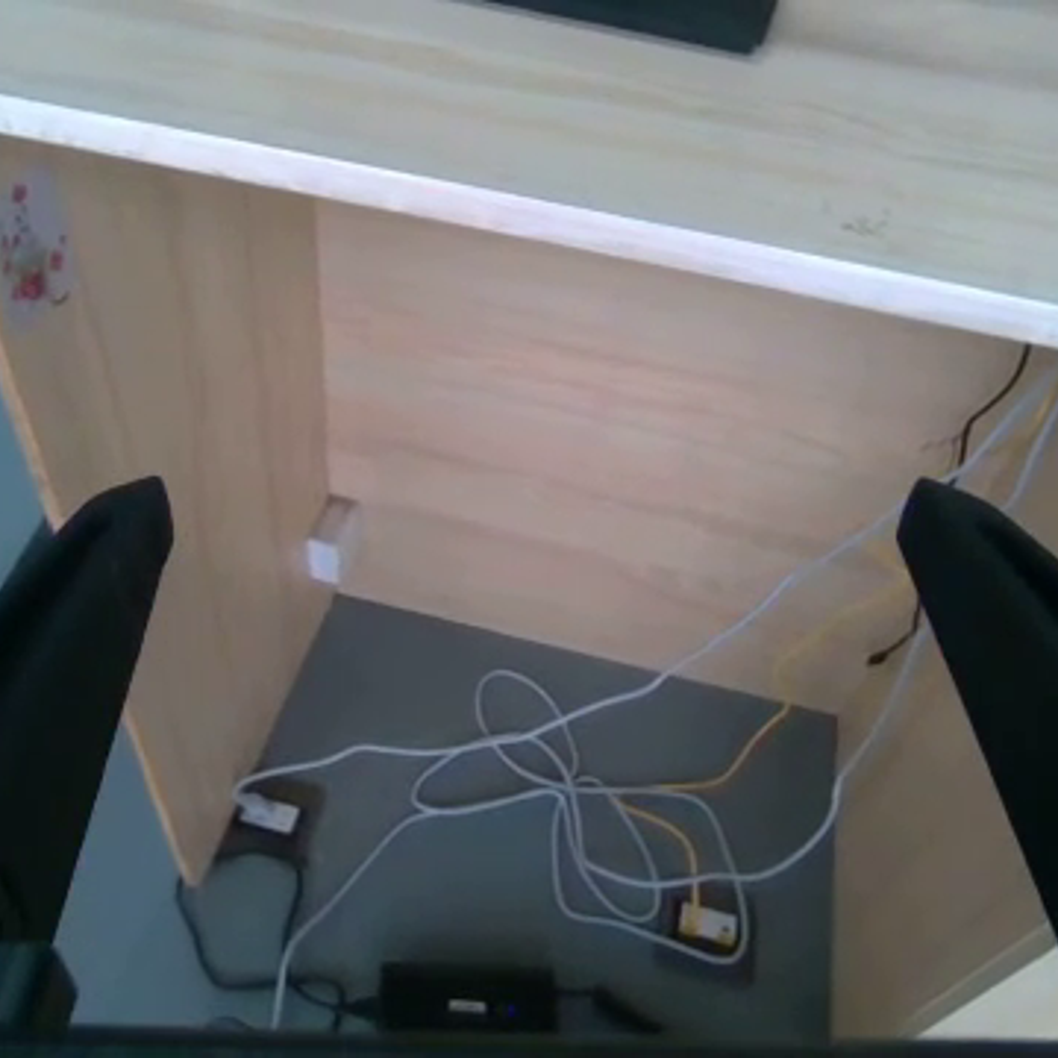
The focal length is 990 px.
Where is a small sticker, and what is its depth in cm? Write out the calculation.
Pixel: (24, 221)
Edge pixels: (11, 186), (49, 306)
Apparent span = sqrt((49 - 11)^2 + (306 - 186)^2) = 126 px
True span ≈ 7.2 cm
Depth = focal length * true span / apparent span = 990 * 7.2 / 126 = 56.6 cm
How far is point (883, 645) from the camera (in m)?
1.199
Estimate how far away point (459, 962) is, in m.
1.109
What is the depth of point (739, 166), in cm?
42.3
